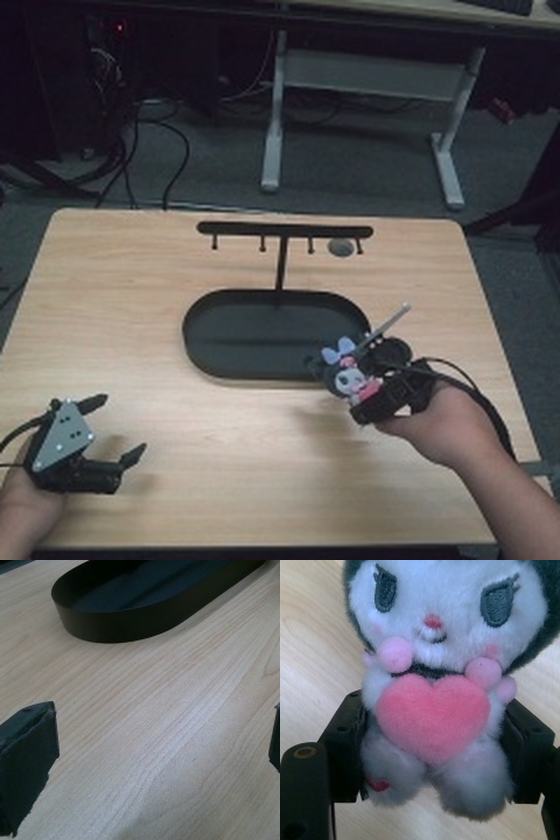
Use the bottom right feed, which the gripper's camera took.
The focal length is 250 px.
Which object lies further away from the lens, the plush toy at pixel (440, 677) or point (289, 609)?
1) point (289, 609)
2) the plush toy at pixel (440, 677)
1)
Need depth of point (524, 747) from the camera.
1) 4 centimeters
2) 7 centimeters
2)
Can you tell how far point (361, 679) is from the camera?
1) 2 centimeters
2) 4 centimeters
3) 9 centimeters
4) 18 centimeters
4)
From where this photo was taken, how far away is point (333, 698)?
1) 32 centimeters
2) 18 centimeters
3) 6 centimeters
4) 11 centimeters
2)
How far does the camera sit from point (382, 588)?
1) 3 centimeters
2) 6 centimeters
2)
Need depth of point (394, 645) from the camera.
1) 6 centimeters
2) 3 centimeters
3) 2 centimeters
1)
I'd like the distance from the camera to point (304, 622).
1) 8 centimeters
2) 12 centimeters
3) 18 centimeters
4) 28 centimeters
3)
Please compute the straight-line distance between the plush toy at pixel (440, 677) and point (524, 747). No need to be exact.
3 centimeters
